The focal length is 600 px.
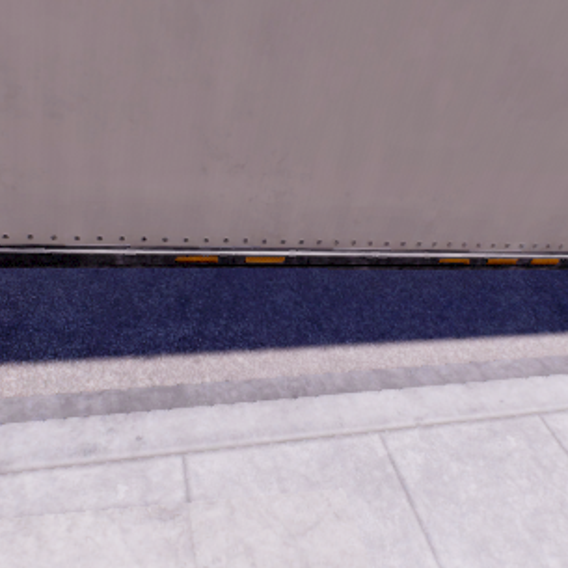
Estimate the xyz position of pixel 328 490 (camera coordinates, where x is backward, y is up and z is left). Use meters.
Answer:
(-3.51, -1.17, -0.26)

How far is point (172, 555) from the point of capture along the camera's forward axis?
9.83 feet

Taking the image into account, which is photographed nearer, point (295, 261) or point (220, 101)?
point (220, 101)

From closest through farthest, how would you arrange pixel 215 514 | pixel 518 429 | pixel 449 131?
pixel 215 514 < pixel 449 131 < pixel 518 429

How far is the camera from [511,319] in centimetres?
561

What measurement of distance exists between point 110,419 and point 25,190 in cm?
143

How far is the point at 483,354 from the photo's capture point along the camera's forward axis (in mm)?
5131

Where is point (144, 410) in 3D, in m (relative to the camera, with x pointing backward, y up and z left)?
(-4.01, -0.81, 0.91)

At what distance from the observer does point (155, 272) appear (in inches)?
209

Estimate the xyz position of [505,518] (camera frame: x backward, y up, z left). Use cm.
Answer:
(-355, -135, -130)

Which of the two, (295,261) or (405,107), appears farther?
(295,261)

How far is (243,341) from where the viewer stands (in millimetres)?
4786

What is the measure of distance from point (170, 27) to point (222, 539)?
100.0 inches

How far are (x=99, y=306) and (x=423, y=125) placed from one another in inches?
115

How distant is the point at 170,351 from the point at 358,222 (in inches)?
70.7

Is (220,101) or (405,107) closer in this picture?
(220,101)

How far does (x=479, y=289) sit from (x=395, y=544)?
3245 millimetres

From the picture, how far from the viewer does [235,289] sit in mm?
5307

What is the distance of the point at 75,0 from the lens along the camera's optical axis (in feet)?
8.55

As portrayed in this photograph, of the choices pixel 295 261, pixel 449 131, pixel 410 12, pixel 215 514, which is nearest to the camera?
pixel 410 12

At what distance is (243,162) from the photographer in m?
3.31

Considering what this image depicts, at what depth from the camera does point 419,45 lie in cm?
312

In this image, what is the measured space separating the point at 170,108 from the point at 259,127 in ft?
1.60
